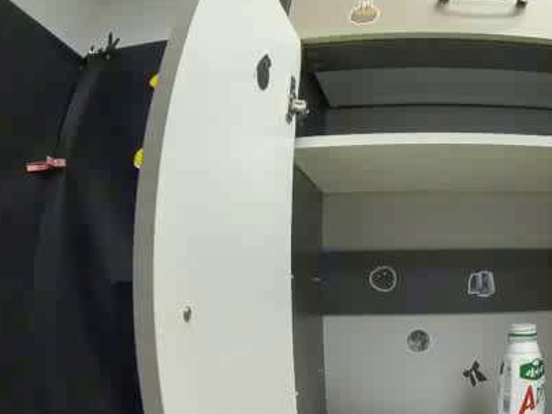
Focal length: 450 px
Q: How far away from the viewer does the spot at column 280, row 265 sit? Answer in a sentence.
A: Looking through the camera, the spot at column 280, row 265 is about 44.6 centimeters away.
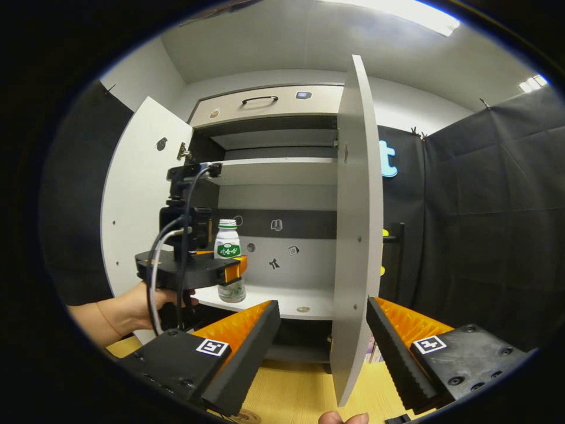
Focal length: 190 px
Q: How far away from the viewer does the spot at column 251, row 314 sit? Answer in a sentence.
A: Looking through the camera, the spot at column 251, row 314 is about 11.7 centimeters away.
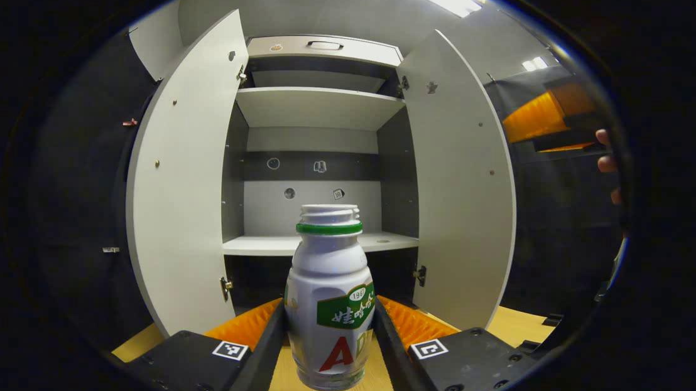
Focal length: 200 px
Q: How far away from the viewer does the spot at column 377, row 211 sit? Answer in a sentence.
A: Looking through the camera, the spot at column 377, row 211 is about 72.0 centimeters away.
